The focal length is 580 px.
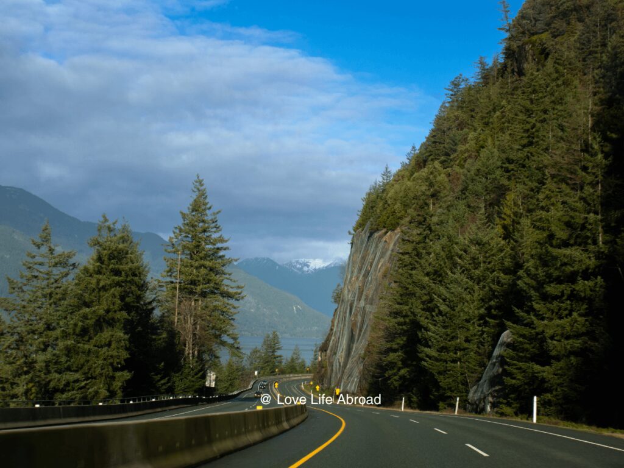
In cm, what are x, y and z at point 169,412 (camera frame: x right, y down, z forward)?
(-915, 1141, 3712)

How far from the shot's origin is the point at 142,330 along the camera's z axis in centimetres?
5606

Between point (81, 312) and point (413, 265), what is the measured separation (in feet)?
101

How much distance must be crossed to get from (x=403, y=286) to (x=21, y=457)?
51.2 meters

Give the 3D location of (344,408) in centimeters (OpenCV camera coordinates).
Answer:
(252, 1352, 4491)

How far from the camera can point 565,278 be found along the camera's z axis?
1085 inches

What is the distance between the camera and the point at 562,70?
6869 cm

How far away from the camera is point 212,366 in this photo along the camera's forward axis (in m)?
77.2

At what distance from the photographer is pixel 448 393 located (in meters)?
42.0

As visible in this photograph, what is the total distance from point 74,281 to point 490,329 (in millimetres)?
37910

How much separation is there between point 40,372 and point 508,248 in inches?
1588

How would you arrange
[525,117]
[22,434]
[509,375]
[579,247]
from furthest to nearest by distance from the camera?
1. [525,117]
2. [509,375]
3. [579,247]
4. [22,434]

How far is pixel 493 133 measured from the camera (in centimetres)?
7531

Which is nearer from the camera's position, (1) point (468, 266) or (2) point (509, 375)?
(2) point (509, 375)

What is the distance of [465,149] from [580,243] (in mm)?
53344

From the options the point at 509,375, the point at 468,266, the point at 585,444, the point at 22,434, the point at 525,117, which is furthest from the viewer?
the point at 525,117

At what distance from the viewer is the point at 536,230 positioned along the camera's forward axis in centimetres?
3431

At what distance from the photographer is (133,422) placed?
7801 millimetres

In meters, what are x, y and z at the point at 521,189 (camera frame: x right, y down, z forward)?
(18.75, -4.00, 51.81)

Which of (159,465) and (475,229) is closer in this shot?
(159,465)

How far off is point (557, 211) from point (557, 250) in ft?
11.1

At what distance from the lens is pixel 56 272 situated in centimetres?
6197

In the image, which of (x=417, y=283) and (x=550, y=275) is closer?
(x=550, y=275)
